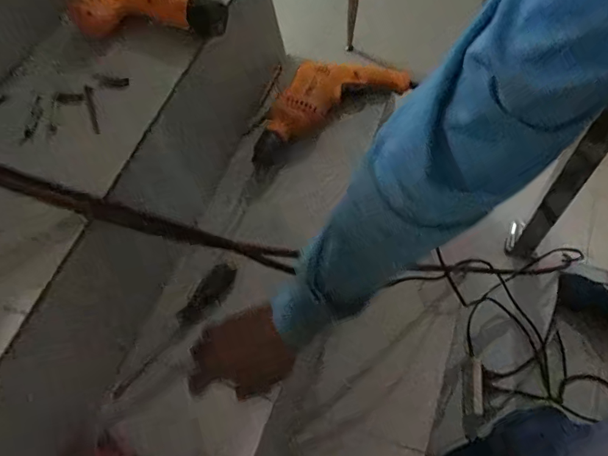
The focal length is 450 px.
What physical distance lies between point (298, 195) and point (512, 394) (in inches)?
24.99

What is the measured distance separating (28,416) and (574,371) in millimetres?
1146

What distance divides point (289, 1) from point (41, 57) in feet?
1.48

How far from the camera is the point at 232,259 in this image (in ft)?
2.38

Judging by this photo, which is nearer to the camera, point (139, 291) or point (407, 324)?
point (139, 291)

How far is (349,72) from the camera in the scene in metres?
0.83

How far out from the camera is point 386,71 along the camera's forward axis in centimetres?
85.3

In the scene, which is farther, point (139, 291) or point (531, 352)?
point (531, 352)

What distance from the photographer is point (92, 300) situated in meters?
0.67

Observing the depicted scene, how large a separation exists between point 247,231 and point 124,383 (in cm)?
28.8

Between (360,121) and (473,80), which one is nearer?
(473,80)

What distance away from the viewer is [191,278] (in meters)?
0.72

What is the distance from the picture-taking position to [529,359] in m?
0.97

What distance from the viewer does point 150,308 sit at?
2.309 feet

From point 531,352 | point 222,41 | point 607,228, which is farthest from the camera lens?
point 607,228

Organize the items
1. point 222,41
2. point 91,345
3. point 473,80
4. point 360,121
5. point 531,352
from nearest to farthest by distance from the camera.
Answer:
point 473,80 < point 91,345 < point 222,41 < point 360,121 < point 531,352

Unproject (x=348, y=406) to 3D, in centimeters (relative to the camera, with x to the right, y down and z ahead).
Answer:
(8.2, 31.3, 80.5)

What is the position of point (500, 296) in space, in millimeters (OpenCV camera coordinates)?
(465, 163, 1020)

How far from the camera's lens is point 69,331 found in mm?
664

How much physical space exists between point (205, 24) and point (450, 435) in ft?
2.99

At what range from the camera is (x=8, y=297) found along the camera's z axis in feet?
2.00

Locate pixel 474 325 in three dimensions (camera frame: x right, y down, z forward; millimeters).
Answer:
(394, 226, 1007)

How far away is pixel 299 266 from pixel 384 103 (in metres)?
0.36
